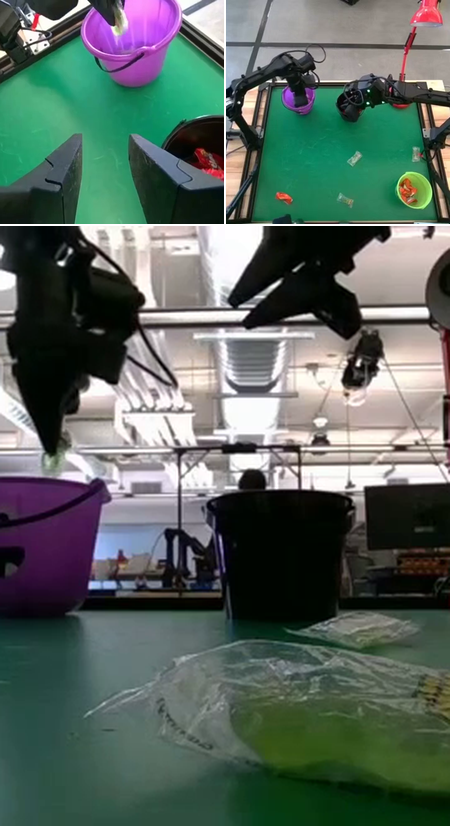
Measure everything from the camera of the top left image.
Which side would I find the black cup seen at (222, 149) on relative to my fingers, left or right?
=> right
How far is the black cup seen at (222, 149) in front of your fingers, counting only the gripper's forward direction? Measure in millimetres.
=> approx. 163 mm
In the gripper frame, how far must I translate up or down so I'm aligned with the black cup seen at (222, 149)? Measure in millimetres.
=> down: 102 mm
